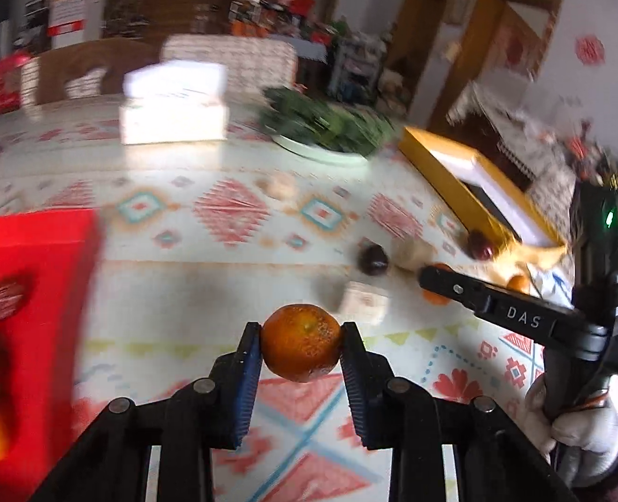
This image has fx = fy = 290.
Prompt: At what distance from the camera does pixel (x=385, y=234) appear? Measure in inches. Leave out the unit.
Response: 11.8

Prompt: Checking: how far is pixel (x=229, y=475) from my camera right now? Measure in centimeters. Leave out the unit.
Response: 11.6

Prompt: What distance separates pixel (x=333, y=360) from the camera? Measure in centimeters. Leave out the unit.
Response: 10.6

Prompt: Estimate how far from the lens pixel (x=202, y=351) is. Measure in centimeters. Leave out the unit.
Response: 16.5

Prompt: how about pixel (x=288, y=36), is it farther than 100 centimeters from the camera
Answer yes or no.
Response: Yes.

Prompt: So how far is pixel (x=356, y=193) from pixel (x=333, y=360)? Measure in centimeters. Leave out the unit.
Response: 27.0

